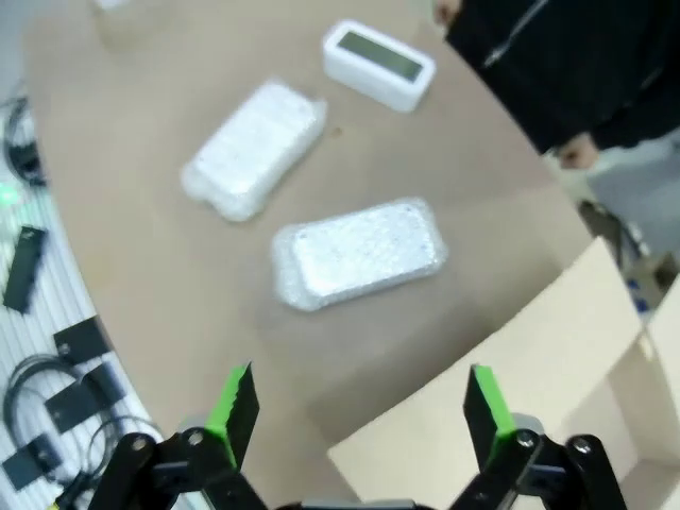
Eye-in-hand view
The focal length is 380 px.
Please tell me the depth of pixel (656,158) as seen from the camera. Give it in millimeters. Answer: Its depth is about 1686 millimeters.
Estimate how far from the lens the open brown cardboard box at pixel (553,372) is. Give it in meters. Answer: Its depth is about 0.307 meters.
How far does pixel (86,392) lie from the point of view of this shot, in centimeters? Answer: Roughly 46.9 centimeters from the viewpoint.
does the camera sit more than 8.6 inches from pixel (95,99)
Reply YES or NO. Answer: YES
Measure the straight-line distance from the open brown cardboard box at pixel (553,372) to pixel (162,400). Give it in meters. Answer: About 0.395 meters apart.
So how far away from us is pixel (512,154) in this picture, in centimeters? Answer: It's about 47.6 centimeters away.
